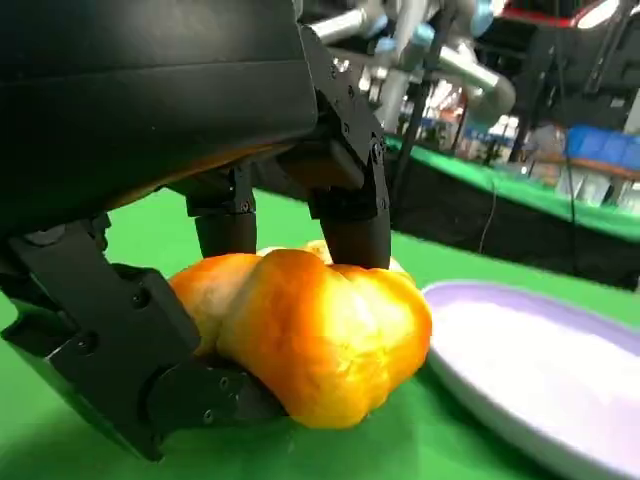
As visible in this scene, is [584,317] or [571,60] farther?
[571,60]

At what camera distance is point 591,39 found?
2030 mm

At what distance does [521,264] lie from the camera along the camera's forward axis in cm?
94.2

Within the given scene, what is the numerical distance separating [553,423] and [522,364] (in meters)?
0.06

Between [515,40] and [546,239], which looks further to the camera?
[515,40]

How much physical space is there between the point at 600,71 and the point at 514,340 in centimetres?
234.9

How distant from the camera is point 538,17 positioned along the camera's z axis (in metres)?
5.38

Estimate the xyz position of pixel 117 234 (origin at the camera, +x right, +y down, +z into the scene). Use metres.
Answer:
(-0.160, -0.005, 0.302)

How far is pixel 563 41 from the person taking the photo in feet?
6.96

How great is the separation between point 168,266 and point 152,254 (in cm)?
2.3

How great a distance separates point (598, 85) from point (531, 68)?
0.38 m

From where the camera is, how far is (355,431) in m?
0.16

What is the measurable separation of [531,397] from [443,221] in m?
0.77

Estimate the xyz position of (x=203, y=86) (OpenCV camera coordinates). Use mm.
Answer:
(-21, -26, 66)

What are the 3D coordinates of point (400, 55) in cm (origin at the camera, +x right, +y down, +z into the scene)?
(29.0, -72.1, 151.3)

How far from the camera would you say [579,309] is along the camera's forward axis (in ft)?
0.98

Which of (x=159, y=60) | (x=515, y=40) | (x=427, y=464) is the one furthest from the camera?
(x=515, y=40)

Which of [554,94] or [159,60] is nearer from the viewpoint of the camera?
[159,60]

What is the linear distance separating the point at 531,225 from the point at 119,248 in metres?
0.89

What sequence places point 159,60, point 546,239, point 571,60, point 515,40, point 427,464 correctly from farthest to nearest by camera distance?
point 515,40, point 571,60, point 546,239, point 427,464, point 159,60

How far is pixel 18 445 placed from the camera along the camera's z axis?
0.386 ft

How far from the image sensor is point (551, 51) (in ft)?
7.10

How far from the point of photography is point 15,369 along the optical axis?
146mm
